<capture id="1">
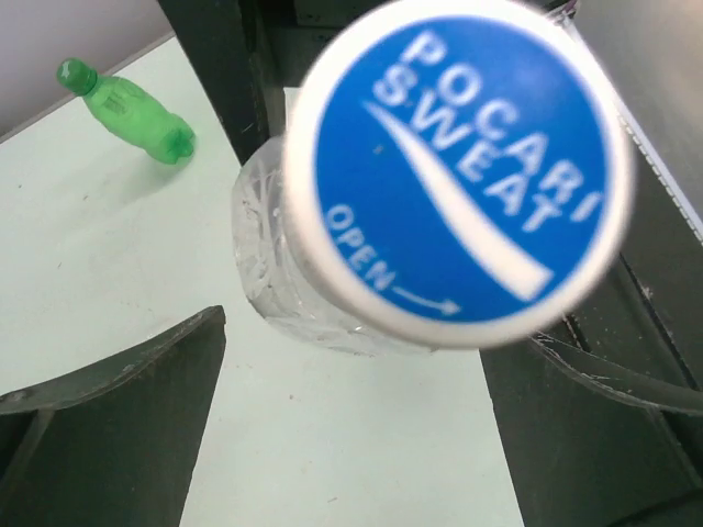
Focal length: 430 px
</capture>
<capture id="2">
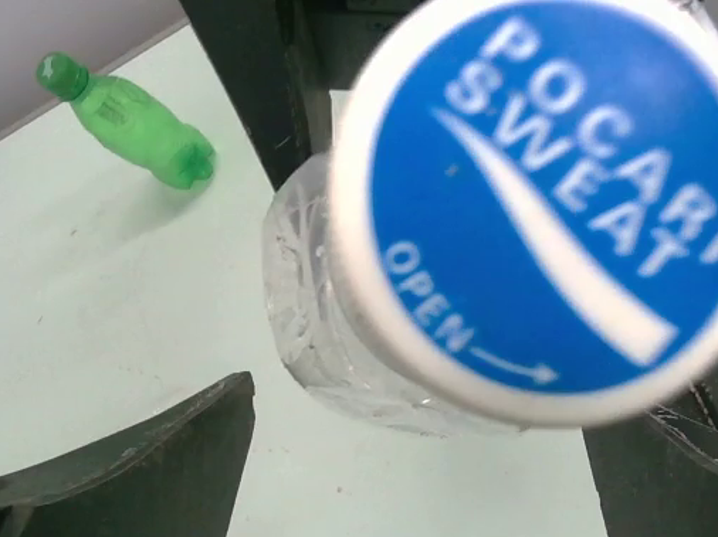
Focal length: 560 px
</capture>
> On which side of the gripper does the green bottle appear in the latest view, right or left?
Left
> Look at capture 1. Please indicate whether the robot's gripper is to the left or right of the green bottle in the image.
Right
